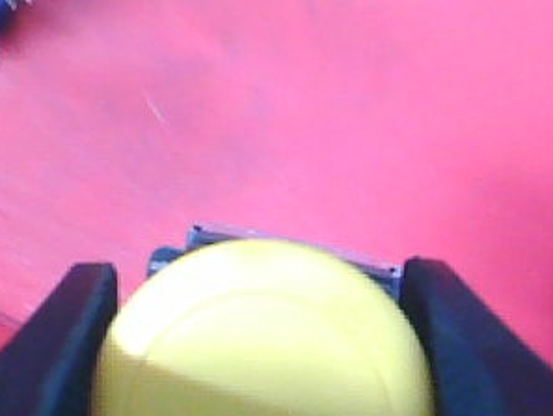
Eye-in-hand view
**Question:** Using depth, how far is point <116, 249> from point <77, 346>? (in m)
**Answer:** 0.207 m.

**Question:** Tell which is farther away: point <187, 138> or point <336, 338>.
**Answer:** Point <187, 138>.

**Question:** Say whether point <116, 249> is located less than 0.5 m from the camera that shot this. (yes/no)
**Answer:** Yes.

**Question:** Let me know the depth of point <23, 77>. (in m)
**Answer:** 0.317 m.

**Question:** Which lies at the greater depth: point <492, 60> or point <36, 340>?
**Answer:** Point <492, 60>.

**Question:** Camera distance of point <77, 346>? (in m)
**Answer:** 0.097 m.

